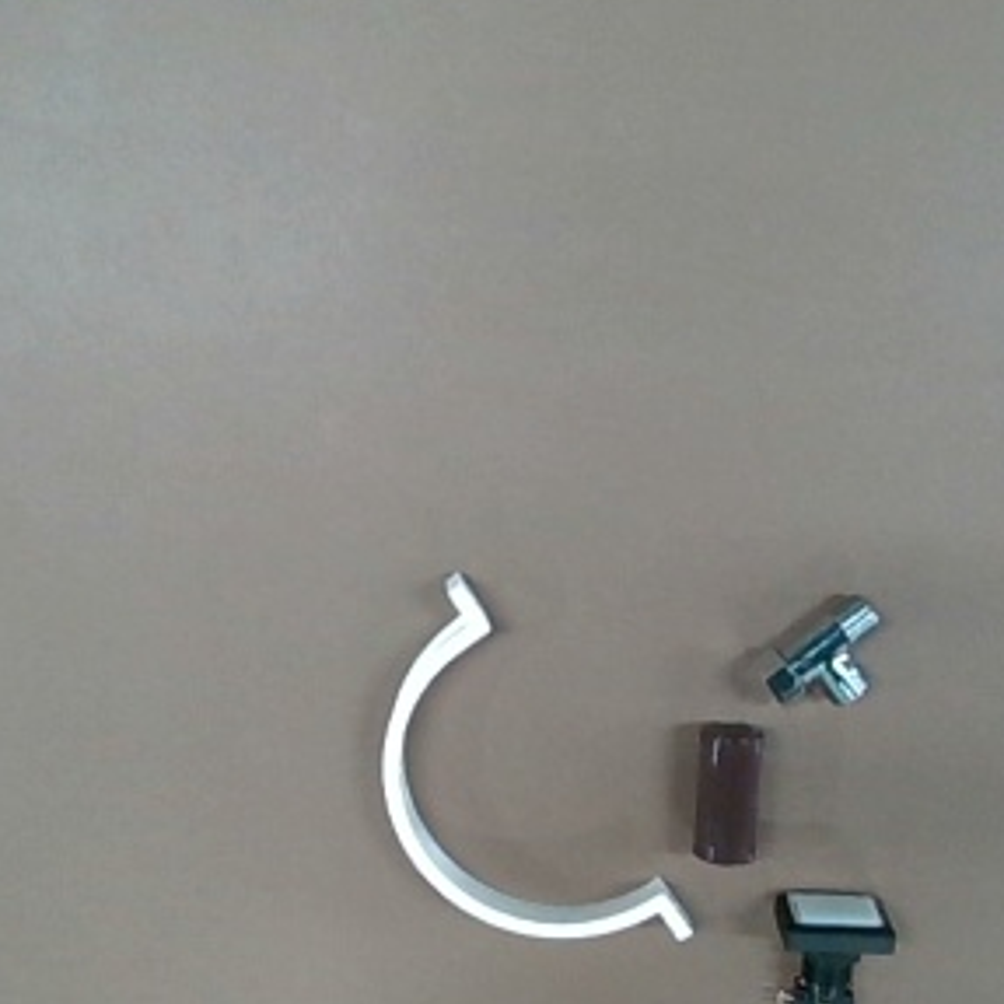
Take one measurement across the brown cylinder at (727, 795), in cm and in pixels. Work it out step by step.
Physical size ≈ 6.4 cm
Opposite edges: (725, 862), (730, 726)
Size in pixels = √((730 − 725)² + (862 − 726)²) = 136 px
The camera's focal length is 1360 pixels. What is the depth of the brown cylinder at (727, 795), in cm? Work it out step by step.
Depth = focal length × physical size ÷ size in pixels = 1360 × 6.4 ÷ 136 = 64.0 cm
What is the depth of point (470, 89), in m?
0.582
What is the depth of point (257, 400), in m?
0.612
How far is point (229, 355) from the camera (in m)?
0.608
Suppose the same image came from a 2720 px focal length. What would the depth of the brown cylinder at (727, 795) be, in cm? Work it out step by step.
Depth = focal length × physical size ÷ size in pixels = 2720 × 6.4 ÷ 136 = 128.0 cm
